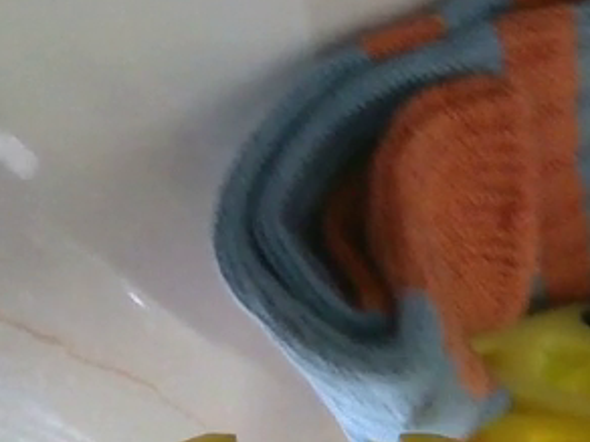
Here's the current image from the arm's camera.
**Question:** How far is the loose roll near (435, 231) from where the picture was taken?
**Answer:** 11.0 cm

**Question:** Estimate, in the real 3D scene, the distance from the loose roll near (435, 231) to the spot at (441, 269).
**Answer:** 0.7 cm

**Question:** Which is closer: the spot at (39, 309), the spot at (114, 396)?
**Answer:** The spot at (39, 309)

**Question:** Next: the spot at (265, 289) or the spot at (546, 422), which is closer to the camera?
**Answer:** The spot at (265, 289)

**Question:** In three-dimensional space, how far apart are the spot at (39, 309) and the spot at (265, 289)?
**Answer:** 3.3 cm

